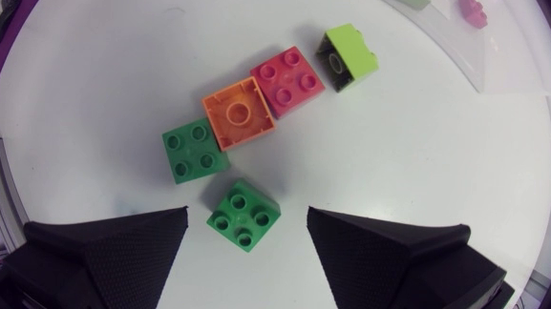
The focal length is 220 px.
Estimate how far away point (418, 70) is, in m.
0.12
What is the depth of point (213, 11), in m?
0.13
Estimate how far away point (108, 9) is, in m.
0.14
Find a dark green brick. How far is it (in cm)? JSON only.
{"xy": [243, 217], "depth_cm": 11.9}
